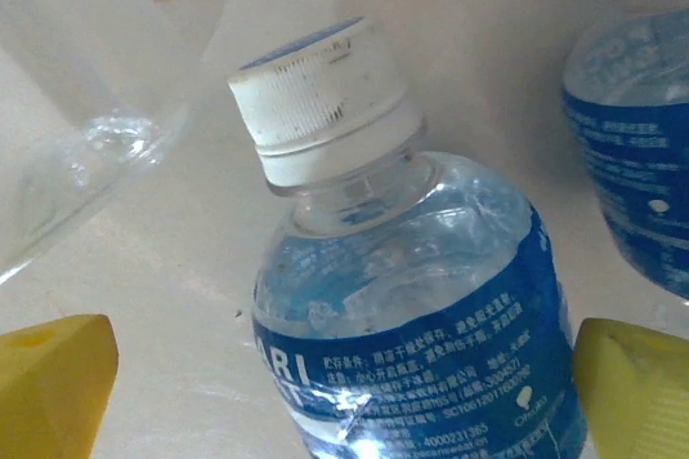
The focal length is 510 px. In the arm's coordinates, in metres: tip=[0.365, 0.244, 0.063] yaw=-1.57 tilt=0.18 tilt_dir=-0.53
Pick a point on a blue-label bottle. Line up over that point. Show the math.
Blue-label bottle: at (407, 290)
Going straight down, the gripper lands at: (344, 341)
Offset right in the image: about 0.009 m
Offset up in the image: about 0.016 m
Image right, in the arm's axes = (cos(yaw), sin(yaw)) = (cos(-1.57), sin(-1.57)) = (0.001, -1.000)
Image up, in the arm's axes = (-sin(yaw), cos(yaw)) = (1.000, 0.001)
Move = offset right * image right + offset up * image up = 0.009 * (0.001, -1.000) + 0.016 * (1.000, 0.001) = (0.016, -0.009) m
Goal = tip + move = (0.365, 0.244) + (0.016, -0.009) = (0.381, 0.235) m
Distance to move = sqrt(0.016^2 + (-0.009)^2) = 0.018 m
Already lined up (within 0.02 m)? 0.018 < 0.02, so yes
